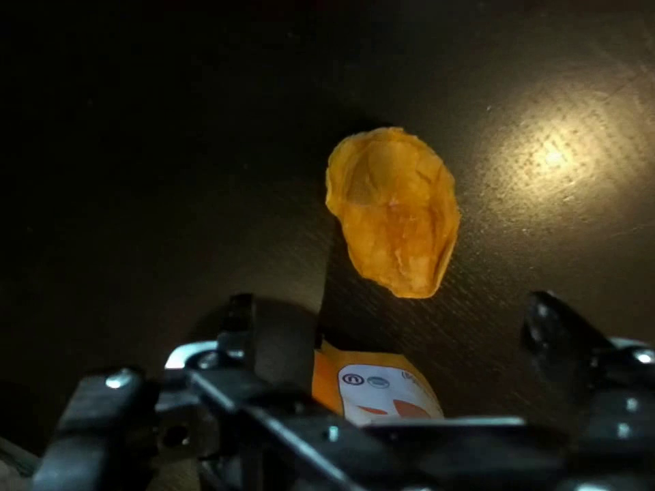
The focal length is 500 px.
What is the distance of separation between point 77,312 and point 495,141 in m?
0.24

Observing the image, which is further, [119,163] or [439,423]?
[119,163]

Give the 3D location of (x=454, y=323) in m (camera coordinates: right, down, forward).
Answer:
(0.069, 0.043, 0.281)

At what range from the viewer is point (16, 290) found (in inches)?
10.91

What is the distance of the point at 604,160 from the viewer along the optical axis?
0.813ft

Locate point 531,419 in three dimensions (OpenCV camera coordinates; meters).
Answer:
(0.120, 0.103, 0.305)

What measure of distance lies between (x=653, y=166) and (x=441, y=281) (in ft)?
0.37

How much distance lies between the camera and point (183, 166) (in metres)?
0.25

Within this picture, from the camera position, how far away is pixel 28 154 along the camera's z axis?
0.814 feet

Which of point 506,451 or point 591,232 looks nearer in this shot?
point 506,451

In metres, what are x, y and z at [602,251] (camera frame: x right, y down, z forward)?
(0.140, 0.003, 0.265)

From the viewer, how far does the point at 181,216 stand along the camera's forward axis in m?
0.26

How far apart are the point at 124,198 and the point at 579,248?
0.24m

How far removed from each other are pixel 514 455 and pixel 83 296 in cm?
25.6

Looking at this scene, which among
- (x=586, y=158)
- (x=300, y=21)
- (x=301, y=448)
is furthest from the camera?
(x=586, y=158)

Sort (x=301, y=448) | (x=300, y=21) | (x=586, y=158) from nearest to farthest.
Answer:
(x=301, y=448)
(x=300, y=21)
(x=586, y=158)

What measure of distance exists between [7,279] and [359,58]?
8.93 inches

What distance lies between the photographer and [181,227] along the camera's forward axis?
10.32 inches

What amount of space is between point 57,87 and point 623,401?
0.837 ft

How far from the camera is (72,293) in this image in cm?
27.7

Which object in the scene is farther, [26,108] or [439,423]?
[26,108]

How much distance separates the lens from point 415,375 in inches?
10.92

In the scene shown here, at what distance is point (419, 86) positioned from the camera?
23.6cm
